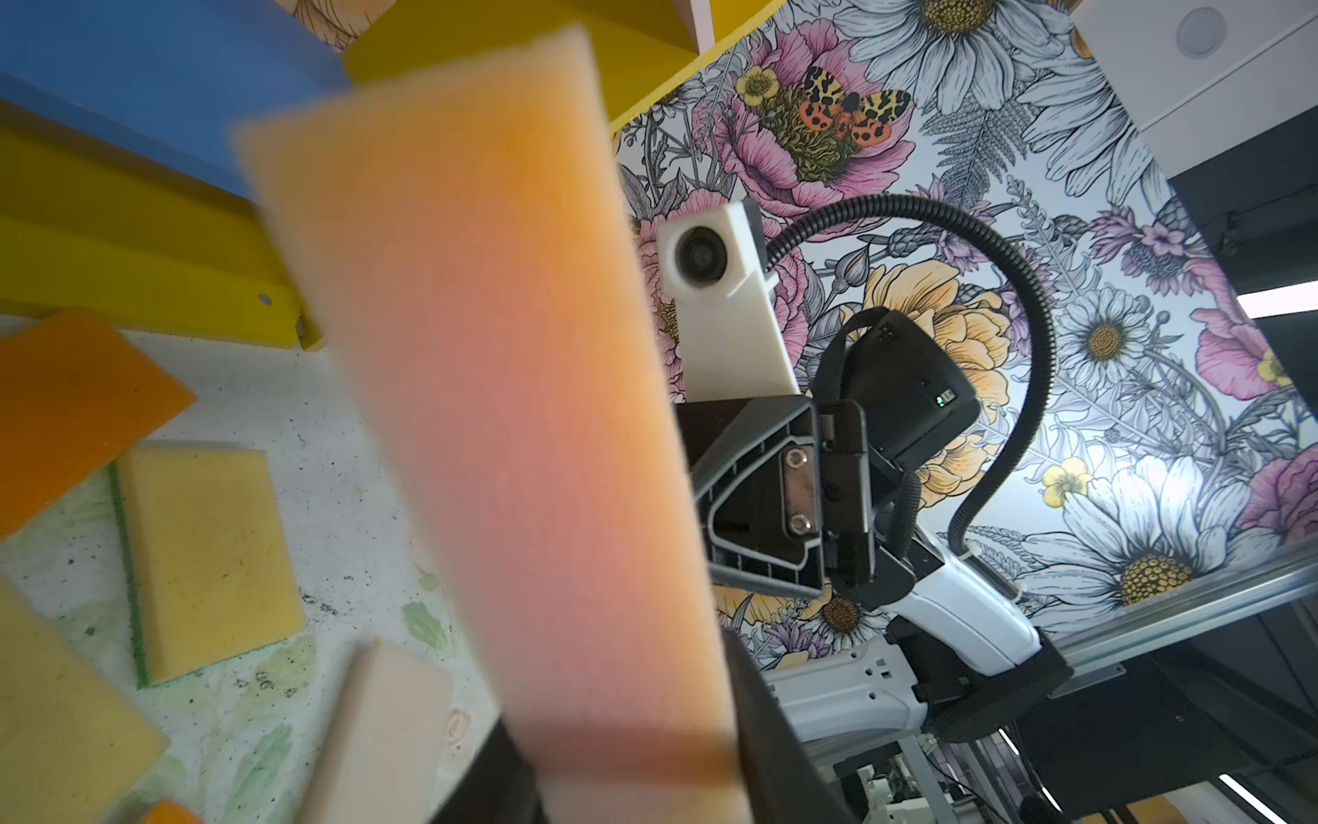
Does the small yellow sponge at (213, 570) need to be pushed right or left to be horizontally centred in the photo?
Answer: right
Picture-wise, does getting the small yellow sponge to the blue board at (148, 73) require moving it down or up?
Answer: up
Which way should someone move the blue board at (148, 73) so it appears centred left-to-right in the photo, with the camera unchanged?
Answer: right
